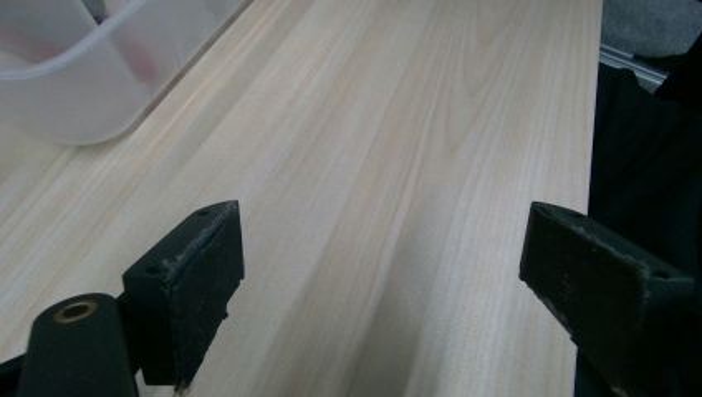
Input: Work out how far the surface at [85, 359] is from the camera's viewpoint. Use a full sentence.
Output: Seen from the camera, the surface at [85, 359] lies at a depth of 4.9 cm.
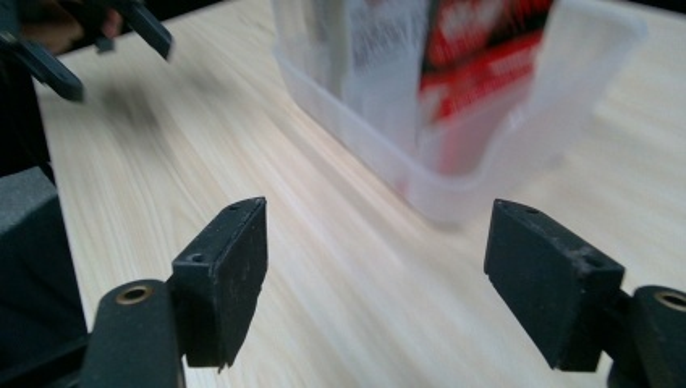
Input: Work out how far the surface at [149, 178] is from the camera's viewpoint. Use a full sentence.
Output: Seen from the camera, the surface at [149, 178] lies at a depth of 28.0 cm.
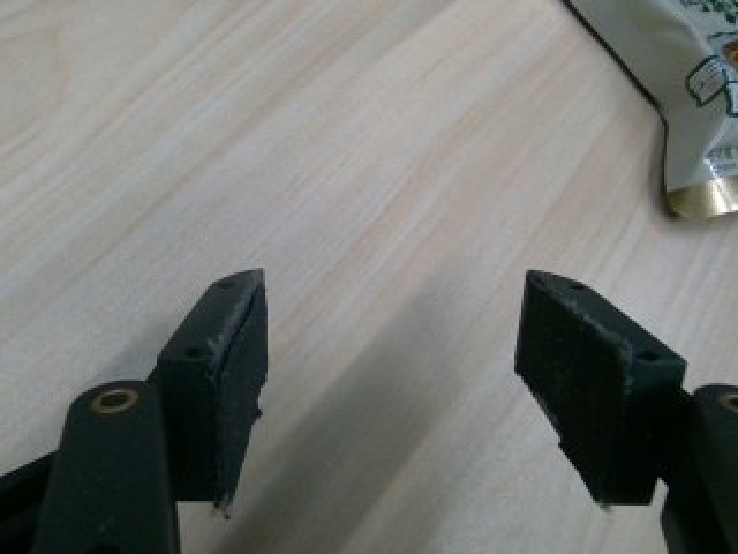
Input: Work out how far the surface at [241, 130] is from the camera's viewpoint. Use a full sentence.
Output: Seen from the camera, the surface at [241, 130] lies at a depth of 14.4 cm.
